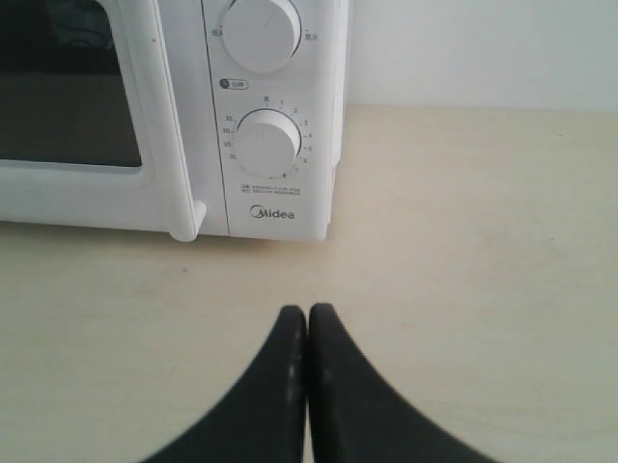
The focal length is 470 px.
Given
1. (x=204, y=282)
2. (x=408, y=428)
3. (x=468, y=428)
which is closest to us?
(x=408, y=428)

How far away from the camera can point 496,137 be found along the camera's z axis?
58.4cm

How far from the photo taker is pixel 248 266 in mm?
390

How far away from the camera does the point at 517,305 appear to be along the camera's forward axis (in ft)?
1.16

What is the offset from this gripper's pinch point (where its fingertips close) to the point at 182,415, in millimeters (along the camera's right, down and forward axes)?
(-73, 89, 164)

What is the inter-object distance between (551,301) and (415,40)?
0.38m

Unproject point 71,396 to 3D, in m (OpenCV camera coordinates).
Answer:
(-0.144, 0.114, 0.294)

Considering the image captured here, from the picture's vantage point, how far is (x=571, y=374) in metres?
0.31

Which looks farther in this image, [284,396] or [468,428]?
[468,428]

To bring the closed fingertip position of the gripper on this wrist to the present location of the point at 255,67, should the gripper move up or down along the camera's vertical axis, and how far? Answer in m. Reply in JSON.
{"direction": "up", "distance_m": 0.120}

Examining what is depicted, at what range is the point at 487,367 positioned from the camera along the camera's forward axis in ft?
1.02

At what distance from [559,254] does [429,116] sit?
289 millimetres

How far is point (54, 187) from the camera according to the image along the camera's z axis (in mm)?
376

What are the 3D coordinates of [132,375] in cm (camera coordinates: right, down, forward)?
(-11.1, 10.5, 30.6)

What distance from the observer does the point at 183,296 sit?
0.36 metres

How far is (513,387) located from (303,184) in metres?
0.19

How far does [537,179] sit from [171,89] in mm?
386

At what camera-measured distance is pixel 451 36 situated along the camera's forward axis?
1.975 ft

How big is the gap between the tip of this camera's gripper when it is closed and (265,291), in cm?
25.0

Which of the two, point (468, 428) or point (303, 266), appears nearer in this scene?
point (468, 428)

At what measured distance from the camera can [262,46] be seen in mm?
281

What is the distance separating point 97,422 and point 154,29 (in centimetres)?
22.8

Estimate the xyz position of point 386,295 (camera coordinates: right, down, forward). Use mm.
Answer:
(61, 64, 363)

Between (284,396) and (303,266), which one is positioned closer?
(284,396)

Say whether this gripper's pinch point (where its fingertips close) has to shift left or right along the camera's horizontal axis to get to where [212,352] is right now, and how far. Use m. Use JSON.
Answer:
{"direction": "left", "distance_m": 0.063}

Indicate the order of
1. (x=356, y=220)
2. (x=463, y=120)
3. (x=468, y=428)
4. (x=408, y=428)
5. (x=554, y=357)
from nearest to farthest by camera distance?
(x=408, y=428), (x=468, y=428), (x=554, y=357), (x=356, y=220), (x=463, y=120)

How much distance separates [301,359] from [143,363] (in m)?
0.26
